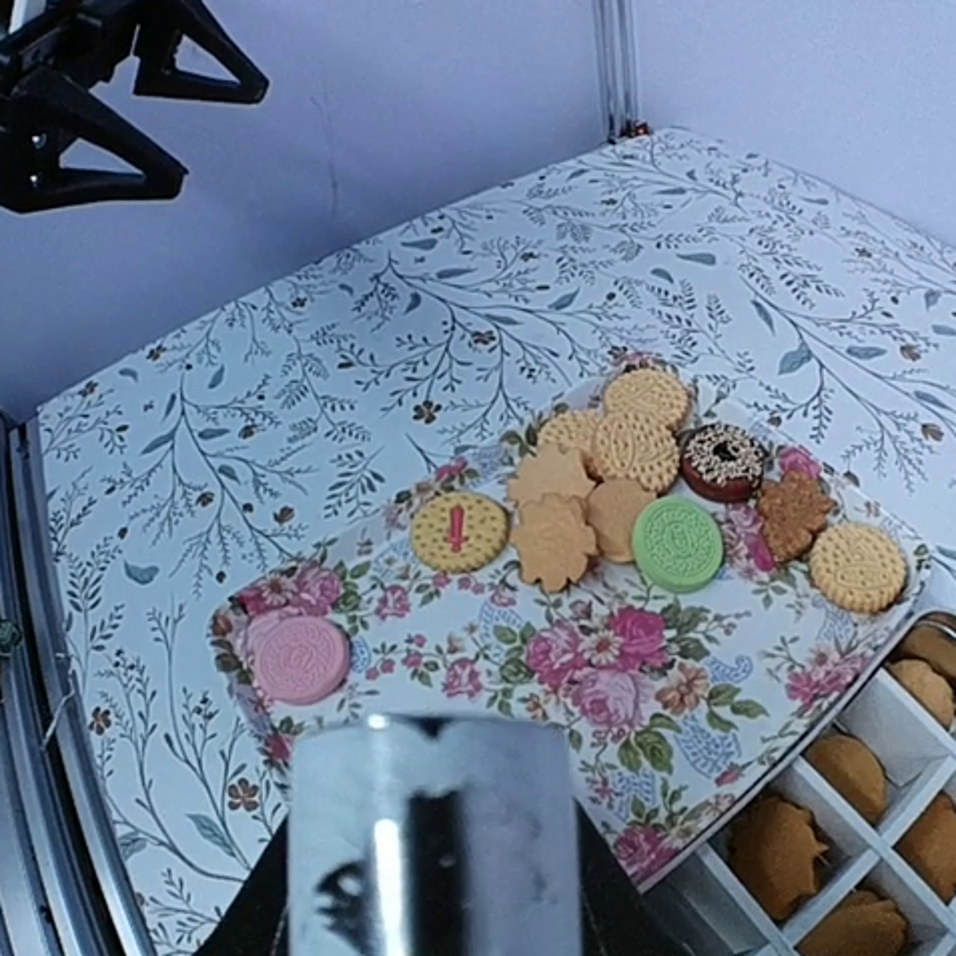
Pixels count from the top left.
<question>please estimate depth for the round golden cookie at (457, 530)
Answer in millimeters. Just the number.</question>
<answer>330</answer>
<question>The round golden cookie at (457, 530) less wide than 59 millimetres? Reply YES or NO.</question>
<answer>YES</answer>
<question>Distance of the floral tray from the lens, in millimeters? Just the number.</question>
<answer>259</answer>
